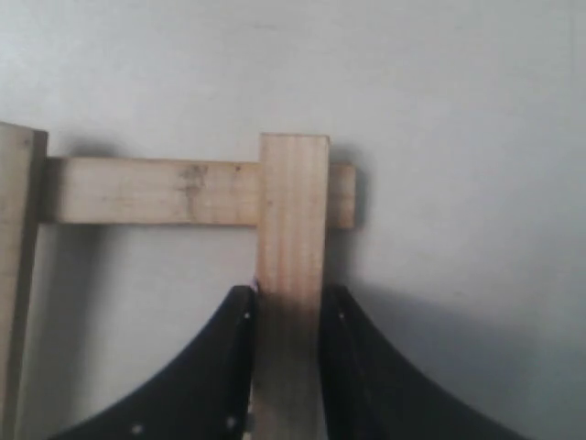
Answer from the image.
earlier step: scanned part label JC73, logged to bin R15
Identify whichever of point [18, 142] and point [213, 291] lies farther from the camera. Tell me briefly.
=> Probably point [213, 291].
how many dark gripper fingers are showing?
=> There are two.
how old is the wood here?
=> can't tell from a photo
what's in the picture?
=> Pale wooden strips, one lying across another, on a light grey surface, with dark gripper fingers on either side of one strip.
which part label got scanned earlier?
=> The scanned label was JC73.
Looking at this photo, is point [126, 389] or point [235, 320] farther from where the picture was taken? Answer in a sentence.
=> I'd go with point [126, 389].
